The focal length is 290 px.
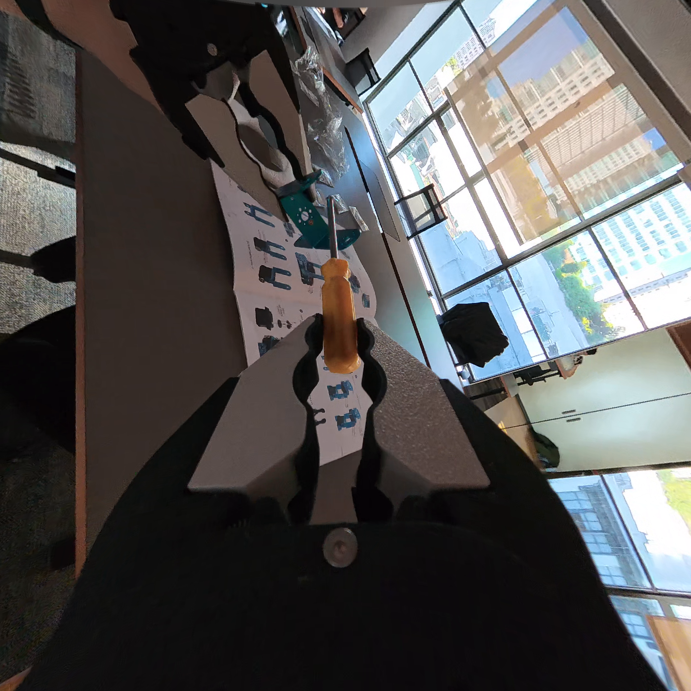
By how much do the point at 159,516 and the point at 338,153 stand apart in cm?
82.9

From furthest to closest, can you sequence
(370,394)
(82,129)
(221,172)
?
1. (221,172)
2. (82,129)
3. (370,394)

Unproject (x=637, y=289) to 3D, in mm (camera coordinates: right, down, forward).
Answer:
(2716, -518, 2699)

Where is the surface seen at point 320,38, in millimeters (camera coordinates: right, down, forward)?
(-234, -2833, 2677)

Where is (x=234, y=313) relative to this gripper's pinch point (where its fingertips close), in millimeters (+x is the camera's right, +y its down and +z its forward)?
(-120, -21, 162)

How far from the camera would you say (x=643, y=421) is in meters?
2.612

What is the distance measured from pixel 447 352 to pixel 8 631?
1.324 metres

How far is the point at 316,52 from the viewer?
0.732 meters

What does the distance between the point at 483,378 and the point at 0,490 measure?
3.663 m

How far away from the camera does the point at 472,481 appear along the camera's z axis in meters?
0.064

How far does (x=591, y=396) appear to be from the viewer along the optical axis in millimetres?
2870

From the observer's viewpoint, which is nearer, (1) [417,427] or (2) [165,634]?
(2) [165,634]

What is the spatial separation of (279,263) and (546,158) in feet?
13.278

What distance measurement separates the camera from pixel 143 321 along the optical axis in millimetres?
245

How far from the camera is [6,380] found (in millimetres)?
475

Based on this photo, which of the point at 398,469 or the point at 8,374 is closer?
the point at 398,469

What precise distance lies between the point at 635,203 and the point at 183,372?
3.982 meters

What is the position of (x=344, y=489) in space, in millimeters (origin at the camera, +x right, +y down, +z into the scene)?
(-1, 169, 339)

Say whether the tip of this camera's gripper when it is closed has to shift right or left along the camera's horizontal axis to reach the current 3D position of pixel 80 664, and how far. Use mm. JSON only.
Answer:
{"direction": "left", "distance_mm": 34}

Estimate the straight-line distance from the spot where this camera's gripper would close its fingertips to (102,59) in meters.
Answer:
0.258

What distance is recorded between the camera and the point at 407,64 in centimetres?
434.4

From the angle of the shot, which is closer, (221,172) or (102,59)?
(102,59)

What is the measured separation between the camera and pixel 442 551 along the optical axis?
0.162 feet

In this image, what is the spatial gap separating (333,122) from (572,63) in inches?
157.64

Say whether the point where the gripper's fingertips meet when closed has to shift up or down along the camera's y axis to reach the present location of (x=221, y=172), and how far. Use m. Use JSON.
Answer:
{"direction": "up", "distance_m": 0.217}

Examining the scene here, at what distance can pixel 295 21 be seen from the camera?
2.283 m

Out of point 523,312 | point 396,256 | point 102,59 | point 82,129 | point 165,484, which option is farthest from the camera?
point 523,312
